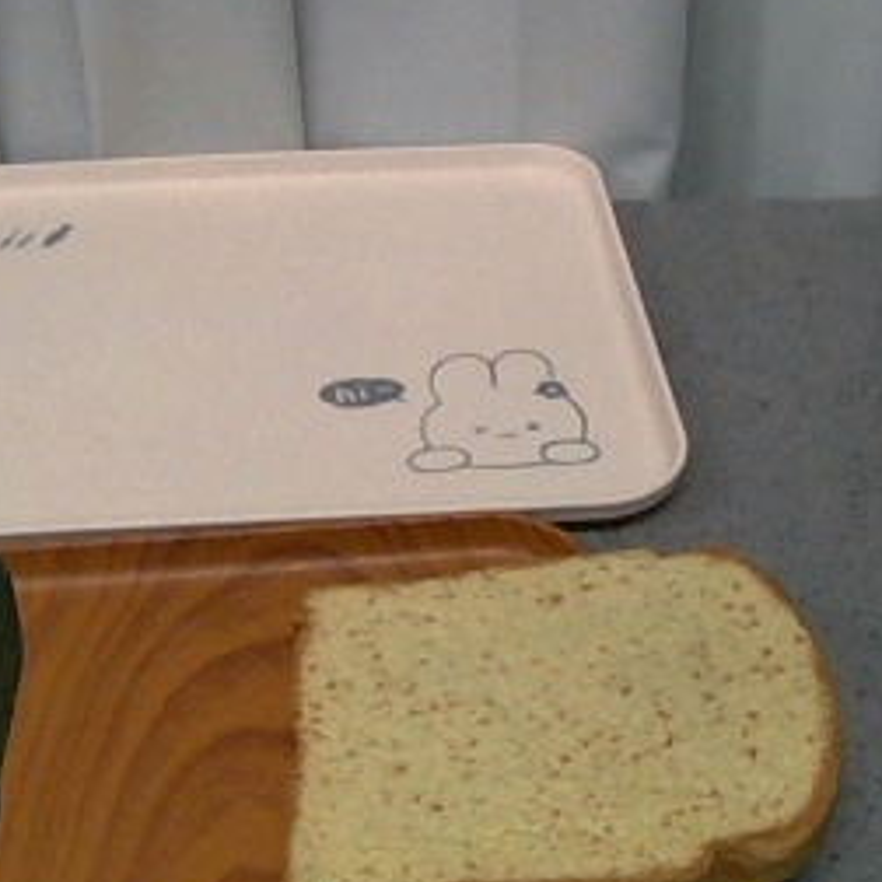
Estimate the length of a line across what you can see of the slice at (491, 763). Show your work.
Actual size: about 13.9 cm
Edges: (295, 788), (837, 719)
Size in pixels = sqrt((837 - 295)^2 + (788 - 719)^2) = 546 px
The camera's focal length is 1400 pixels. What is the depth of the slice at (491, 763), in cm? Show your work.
Depth = focal length * actual size / size in pixels = 1400 * 13.9 / 546 = 35.6 cm
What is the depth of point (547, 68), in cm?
65.7
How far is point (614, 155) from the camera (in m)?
0.681
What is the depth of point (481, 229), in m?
0.640
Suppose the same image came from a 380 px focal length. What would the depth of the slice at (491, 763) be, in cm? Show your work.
Depth = focal length * actual size / size in pixels = 380 * 13.9 / 546 = 9.7 cm
